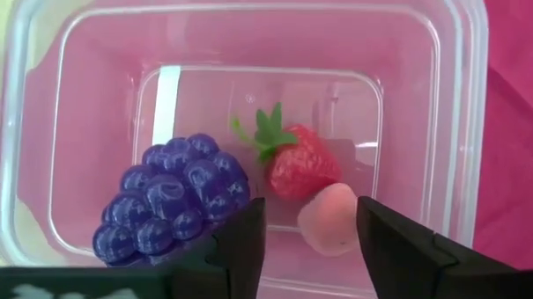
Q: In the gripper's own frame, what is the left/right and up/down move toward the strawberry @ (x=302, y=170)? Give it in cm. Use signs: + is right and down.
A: (-0.2, -1.0)
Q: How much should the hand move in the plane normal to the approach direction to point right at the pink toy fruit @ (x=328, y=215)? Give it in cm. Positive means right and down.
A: (+0.8, +0.7)
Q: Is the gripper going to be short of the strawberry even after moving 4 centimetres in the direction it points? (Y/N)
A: N
